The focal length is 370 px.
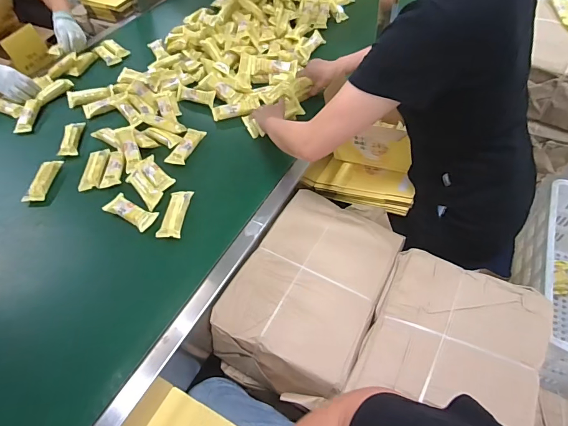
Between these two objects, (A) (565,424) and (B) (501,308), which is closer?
(B) (501,308)

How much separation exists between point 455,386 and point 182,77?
1.090 metres

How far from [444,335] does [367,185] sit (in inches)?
15.87

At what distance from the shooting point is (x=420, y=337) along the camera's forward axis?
0.625 metres

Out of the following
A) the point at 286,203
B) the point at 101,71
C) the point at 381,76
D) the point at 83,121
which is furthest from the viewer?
the point at 101,71

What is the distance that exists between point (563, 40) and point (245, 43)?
868 mm

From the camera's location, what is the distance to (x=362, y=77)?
59.4cm

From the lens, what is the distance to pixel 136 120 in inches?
40.00

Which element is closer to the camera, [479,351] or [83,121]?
[479,351]

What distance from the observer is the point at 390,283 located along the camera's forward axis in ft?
2.321

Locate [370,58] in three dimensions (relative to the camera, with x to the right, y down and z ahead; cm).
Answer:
(13.6, -24.0, 57.7)

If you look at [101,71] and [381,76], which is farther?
[101,71]

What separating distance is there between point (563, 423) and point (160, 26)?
1784 mm

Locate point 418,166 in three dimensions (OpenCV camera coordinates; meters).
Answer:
(0.295, -0.101, 0.804)

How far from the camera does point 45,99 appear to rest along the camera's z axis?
1104 millimetres

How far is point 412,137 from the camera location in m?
0.750

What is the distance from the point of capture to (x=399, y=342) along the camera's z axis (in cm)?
62.8

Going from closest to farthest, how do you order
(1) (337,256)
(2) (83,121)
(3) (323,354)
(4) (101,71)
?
(3) (323,354) < (1) (337,256) < (2) (83,121) < (4) (101,71)

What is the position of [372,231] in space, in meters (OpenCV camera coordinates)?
(0.191, 0.041, 0.781)

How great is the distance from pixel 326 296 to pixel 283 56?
74.4 cm

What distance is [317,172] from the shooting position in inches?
38.52

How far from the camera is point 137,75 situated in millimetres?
1131

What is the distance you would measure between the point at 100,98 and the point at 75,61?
0.695ft
